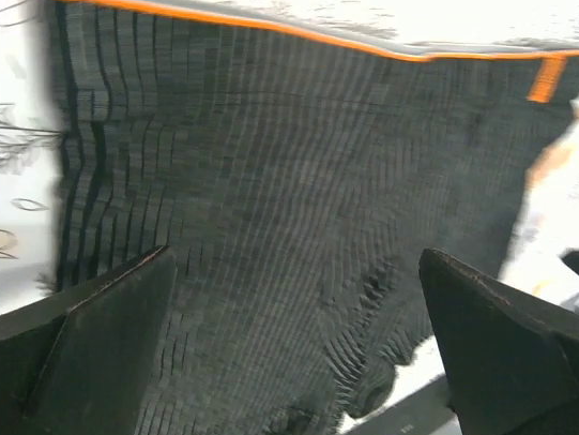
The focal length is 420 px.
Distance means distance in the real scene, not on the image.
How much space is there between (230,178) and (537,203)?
1.020ft

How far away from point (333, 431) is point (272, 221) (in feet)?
0.74

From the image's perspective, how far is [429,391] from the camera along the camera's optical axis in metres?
0.44

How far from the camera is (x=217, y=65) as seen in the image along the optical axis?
0.464 ft

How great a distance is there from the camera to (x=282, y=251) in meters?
0.20

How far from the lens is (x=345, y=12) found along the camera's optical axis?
159 mm

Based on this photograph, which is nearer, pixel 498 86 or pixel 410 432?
pixel 498 86

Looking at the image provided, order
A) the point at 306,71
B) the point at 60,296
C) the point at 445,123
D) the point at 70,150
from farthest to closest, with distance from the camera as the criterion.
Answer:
the point at 445,123 > the point at 306,71 > the point at 70,150 > the point at 60,296

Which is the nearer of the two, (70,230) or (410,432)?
(70,230)

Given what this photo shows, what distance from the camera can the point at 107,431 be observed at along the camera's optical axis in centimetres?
10.2

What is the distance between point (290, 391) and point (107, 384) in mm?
186

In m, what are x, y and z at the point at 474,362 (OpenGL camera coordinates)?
(0.047, -0.037, -0.105)

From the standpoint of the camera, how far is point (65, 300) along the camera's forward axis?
3.78 inches

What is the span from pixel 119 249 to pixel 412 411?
15.50 inches

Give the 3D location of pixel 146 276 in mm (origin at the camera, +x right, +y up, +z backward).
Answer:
(-42, -17, -125)

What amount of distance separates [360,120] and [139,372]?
130mm

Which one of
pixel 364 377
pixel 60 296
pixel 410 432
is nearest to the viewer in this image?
pixel 60 296

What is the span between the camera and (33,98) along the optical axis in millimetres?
117

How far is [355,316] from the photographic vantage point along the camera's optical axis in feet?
0.87

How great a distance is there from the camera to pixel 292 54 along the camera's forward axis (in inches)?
6.10

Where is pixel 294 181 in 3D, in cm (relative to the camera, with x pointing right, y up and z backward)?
(0.2, 1.6, -18.1)

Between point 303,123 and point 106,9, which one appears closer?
point 106,9

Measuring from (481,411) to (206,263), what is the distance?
11.8 cm
